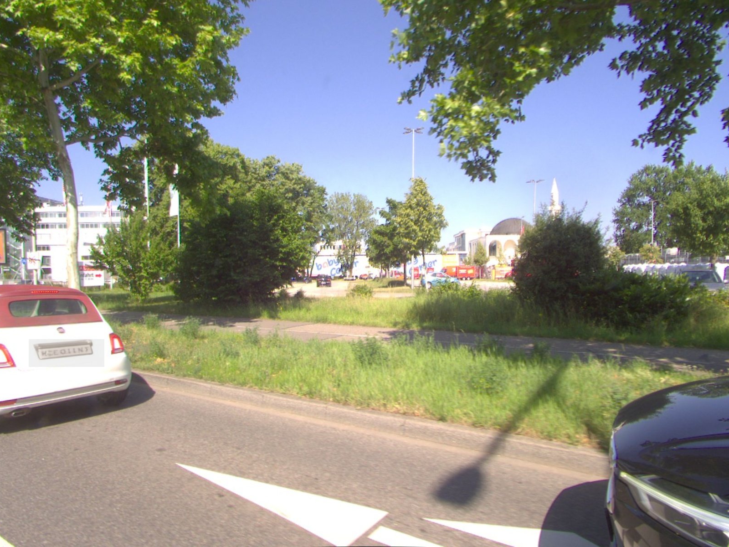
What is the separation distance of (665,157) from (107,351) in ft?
27.8

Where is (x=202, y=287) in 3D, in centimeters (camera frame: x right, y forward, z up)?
(-693, 1915, -59)

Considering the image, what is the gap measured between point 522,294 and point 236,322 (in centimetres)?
953

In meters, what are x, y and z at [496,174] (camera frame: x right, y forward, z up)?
(1.95, 6.62, 1.41)

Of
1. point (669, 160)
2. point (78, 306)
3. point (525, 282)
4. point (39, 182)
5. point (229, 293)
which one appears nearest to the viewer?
point (78, 306)

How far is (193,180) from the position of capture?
15.0 m

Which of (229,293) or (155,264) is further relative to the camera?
(155,264)

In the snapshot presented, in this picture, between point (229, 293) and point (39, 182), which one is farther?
point (39, 182)

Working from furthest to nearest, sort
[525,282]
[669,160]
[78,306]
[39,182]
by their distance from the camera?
[39,182] → [525,282] → [669,160] → [78,306]

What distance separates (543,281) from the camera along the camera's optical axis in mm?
12835

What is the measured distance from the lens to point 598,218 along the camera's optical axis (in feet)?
42.2

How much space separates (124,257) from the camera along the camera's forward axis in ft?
78.2

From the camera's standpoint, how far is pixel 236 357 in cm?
772

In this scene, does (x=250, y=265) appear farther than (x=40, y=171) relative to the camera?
No

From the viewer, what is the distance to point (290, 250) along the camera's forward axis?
19.0 meters

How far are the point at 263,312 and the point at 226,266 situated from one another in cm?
287

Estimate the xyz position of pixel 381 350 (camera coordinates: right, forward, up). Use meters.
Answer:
(0.24, 6.41, -1.07)

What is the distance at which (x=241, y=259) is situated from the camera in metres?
19.2

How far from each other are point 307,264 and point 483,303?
8.68 meters

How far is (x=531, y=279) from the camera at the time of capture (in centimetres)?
1314

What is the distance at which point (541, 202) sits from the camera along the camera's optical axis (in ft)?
45.2

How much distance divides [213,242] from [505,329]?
38.8 feet

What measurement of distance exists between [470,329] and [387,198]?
2871 centimetres
